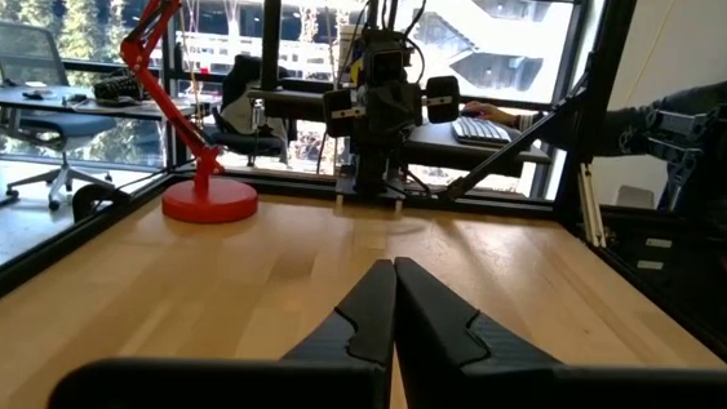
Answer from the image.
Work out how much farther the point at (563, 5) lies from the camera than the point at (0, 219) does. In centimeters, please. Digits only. 74.5
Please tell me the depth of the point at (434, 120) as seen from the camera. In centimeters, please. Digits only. 61.0
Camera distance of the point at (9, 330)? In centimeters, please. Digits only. 34.3
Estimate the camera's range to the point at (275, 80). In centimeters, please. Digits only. 112.1
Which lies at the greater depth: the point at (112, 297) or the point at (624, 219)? point at (624, 219)
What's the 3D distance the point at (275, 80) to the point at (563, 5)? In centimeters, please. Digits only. 308.2
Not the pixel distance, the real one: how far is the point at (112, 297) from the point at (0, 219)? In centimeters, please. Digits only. 297.2
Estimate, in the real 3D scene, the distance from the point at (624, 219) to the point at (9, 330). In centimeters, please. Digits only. 89.4
